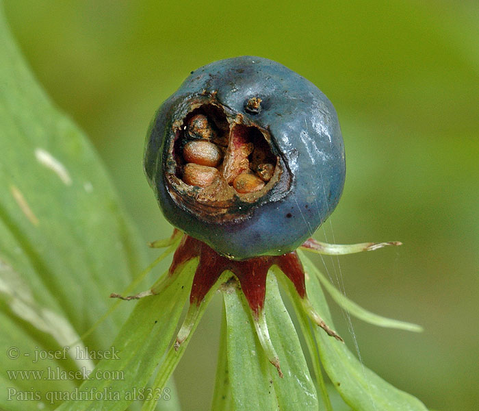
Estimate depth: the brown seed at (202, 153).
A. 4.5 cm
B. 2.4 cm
A
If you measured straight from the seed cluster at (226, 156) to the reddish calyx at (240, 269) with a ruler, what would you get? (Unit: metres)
0.008 m.
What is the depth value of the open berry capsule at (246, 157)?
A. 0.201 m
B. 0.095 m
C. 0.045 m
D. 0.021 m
C
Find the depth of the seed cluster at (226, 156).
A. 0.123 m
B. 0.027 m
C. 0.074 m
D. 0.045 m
D
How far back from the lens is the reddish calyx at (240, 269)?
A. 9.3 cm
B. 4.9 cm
B
